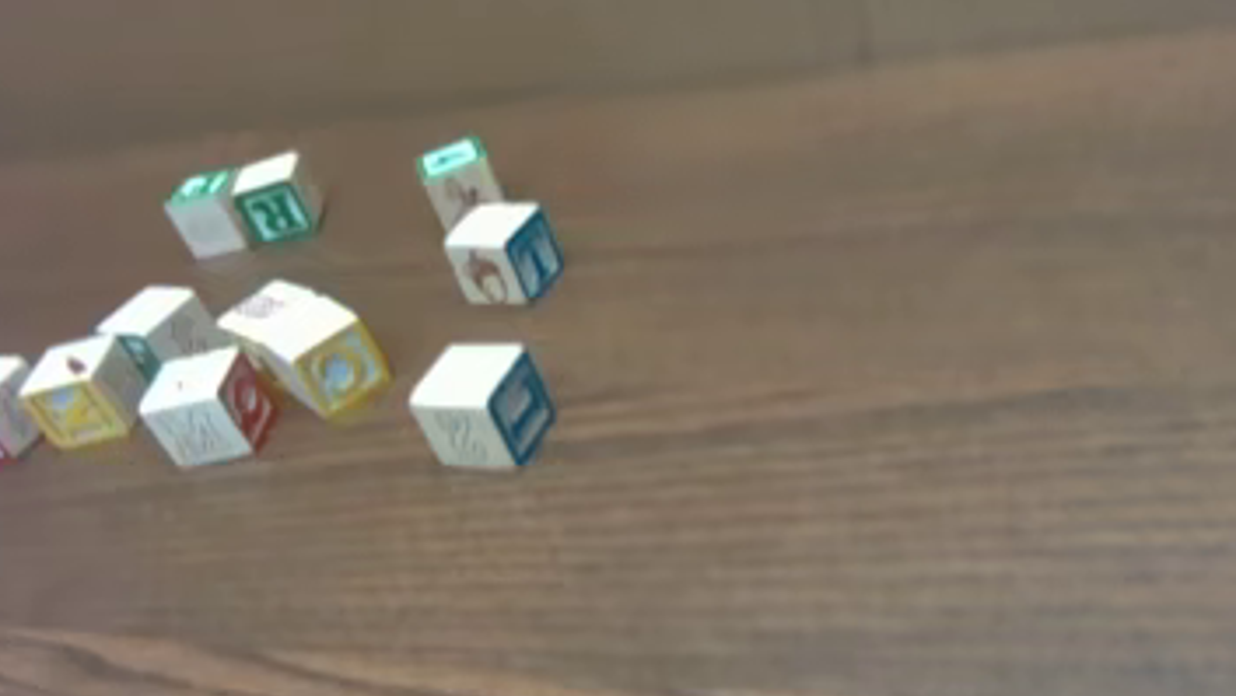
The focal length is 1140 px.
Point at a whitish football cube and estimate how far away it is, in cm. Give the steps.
Pixel: (481, 403)
Edge pixels: (411, 405), (551, 405)
Apparent size = 551 - 411 = 140 px
Actual size ≈ 4.5 cm
Distance from the camera = focal length × actual size / apparent size = 1140 × 4.5 / 140 = 36.6 cm
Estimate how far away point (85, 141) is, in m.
0.780
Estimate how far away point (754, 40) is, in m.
0.570
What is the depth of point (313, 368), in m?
0.412
